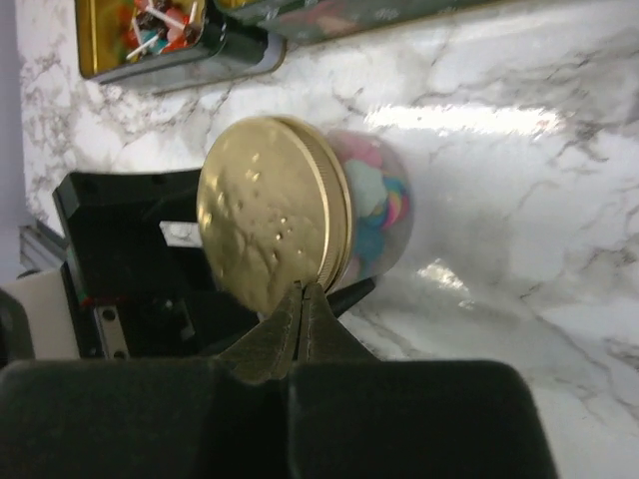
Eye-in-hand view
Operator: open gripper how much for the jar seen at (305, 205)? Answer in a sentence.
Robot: The jar seen at (305, 205) has a width of 7.1 cm.
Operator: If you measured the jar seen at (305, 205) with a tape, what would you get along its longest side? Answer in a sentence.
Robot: The maximum extent of the jar seen at (305, 205) is roughly 10.1 cm.
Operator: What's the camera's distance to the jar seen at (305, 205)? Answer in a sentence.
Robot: The camera sees the jar seen at (305, 205) at a depth of 14.4 cm.
